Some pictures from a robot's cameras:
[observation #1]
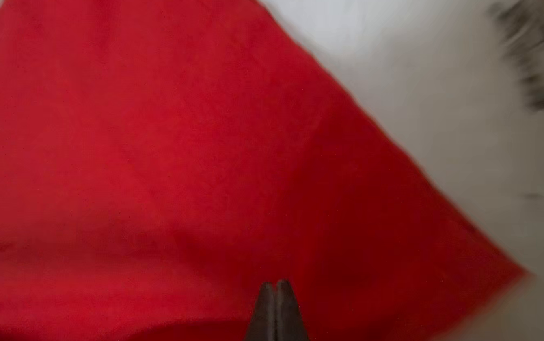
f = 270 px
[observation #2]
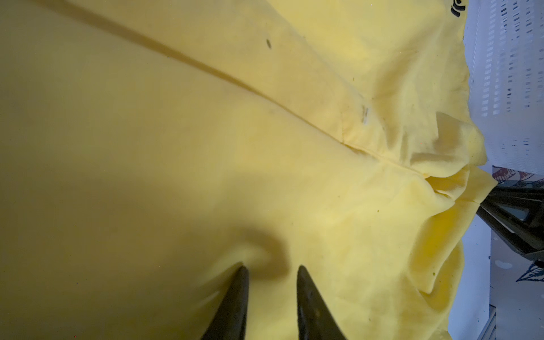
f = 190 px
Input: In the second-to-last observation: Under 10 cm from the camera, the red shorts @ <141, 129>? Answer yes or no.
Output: no
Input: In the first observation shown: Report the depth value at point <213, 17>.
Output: Somewhere near 14.2 cm.
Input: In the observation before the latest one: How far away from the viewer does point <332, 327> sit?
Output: 11.2 cm.
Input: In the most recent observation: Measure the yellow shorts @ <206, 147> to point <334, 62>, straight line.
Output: I'd say 9.7 cm.
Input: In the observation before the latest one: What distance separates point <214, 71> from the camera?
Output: It's 13.8 cm away.
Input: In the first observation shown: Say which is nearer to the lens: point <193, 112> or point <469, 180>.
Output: Point <469, 180> is nearer the lens.
